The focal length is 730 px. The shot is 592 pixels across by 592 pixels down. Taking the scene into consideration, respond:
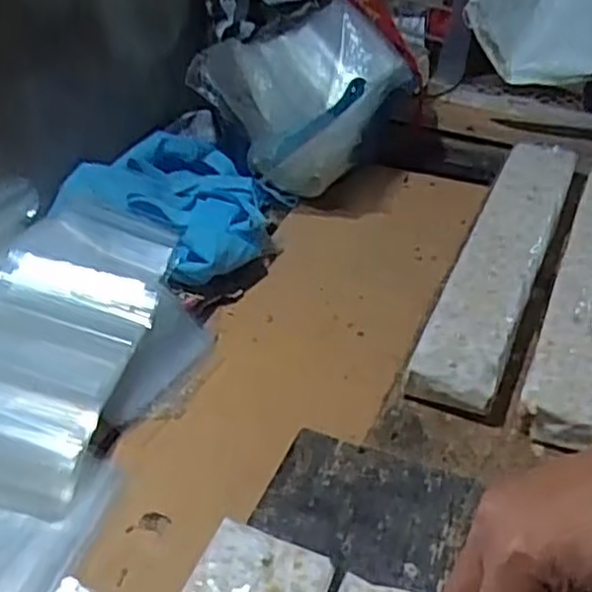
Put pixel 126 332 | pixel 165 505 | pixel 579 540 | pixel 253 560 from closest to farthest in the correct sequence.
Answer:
1. pixel 579 540
2. pixel 253 560
3. pixel 165 505
4. pixel 126 332

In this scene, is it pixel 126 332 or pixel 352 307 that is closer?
pixel 126 332

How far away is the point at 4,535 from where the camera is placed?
0.470 m

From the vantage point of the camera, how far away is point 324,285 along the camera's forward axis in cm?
67.4

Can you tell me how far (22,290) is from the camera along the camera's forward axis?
0.561m

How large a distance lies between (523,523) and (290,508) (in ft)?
0.604

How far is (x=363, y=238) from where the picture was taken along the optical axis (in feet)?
2.378

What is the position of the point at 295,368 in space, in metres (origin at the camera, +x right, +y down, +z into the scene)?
(-0.001, 0.060, 0.606)

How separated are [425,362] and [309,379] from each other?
117mm

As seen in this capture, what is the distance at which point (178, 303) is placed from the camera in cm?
61.1

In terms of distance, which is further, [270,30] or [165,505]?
[270,30]

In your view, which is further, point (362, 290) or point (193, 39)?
point (193, 39)

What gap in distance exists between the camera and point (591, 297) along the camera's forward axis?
561mm

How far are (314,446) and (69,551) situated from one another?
0.168 meters

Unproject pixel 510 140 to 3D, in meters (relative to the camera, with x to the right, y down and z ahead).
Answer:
(0.256, -0.185, 0.858)

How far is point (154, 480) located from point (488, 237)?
1.108ft

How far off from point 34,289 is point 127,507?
0.611 ft

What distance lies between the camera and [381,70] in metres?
0.791

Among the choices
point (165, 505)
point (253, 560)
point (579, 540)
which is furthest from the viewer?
point (165, 505)

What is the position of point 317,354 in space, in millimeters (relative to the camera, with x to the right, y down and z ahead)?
(19, 50, 619)

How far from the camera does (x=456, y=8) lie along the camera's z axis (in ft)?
2.789

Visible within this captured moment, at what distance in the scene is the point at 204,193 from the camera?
747 mm

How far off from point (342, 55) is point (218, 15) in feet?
0.482
